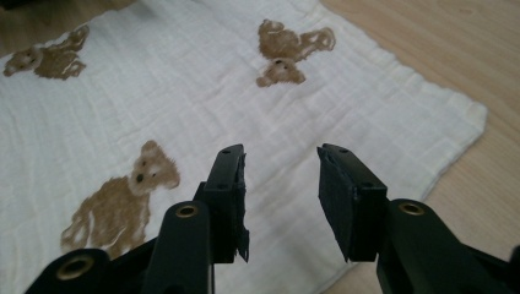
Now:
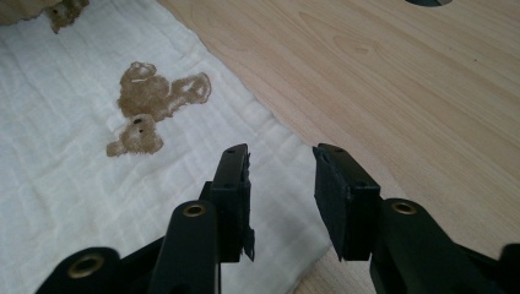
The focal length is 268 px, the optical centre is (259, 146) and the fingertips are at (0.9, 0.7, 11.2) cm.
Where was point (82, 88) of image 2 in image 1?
[224, 39]
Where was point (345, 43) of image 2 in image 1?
[449, 6]
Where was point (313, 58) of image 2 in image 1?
[421, 17]
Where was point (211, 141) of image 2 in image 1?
[344, 77]
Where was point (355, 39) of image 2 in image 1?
[458, 3]
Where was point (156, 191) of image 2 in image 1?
[306, 111]
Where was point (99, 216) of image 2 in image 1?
[262, 127]
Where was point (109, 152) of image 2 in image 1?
[260, 83]
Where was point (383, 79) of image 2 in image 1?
[490, 33]
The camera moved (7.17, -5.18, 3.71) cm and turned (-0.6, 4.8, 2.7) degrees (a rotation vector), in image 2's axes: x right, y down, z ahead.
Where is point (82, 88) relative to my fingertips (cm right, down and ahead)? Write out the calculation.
Match in image 1: (224, 39)
Lens distortion: small
Corrected for the turn = (224, 39) rotated by (0.6, -4.8, -2.7) degrees = (195, 36)
Disparity in x = 195 − 82 = 113 px
Pixels from centre = 195 − 259 = -64 px
Depth = (focal length × move right − pixels from centre × move ahead) ÷ disparity = (268 × 7.17 − (-64) × 3.71) ÷ 113 = (1921.56 − (-237.44)) ÷ 113 = 2159 ÷ 113 = 19.1 cm
Right of the camera ≈ -12.8 cm
Down from the camera ≈ -4.2 cm
From the fingertips = (right, down, depth) − fingertips = (-12.8, -4.2, 19.1) − (0.9, 0.7, 11.2) = (-13.7, -4.9, 7.9) cm
Between the fingers? no
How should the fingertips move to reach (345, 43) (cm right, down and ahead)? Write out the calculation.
Match in image 1: (449, 6)
Lens distortion: small
Corrected for the turn = (449, 6) rotated by (0.6, -4.8, -2.7) degrees = (412, 2)
Disparity in x = 412 − 345 = 67 px
Pixels from centre = 412 − 259 = 153 px
Depth = (focal length × move right − pixels from centre × move ahead) ÷ disparity = (268 × 7.17 − 153 × 3.71) ÷ 67 = (1921.56 − 567.63) ÷ 67 = 1353.93 ÷ 67 = 20.2 cm
Right of the camera = (x − centre x) × depth ÷ focal length = (345 − 259) × 20.2 ÷ 268 = 6.5 cm
Down from the camera = (y − centre y) × depth ÷ focal length = (43 − 146) × 20.2 ÷ 268 = -7.8 cm
From the fingertips = (right, down, depth) − fingertips = (6.5, -7.8, 20.2) − (0.9, 0.7, 11.2) = (5.6, -8.5, 9.0) cm
Between the fingers? no
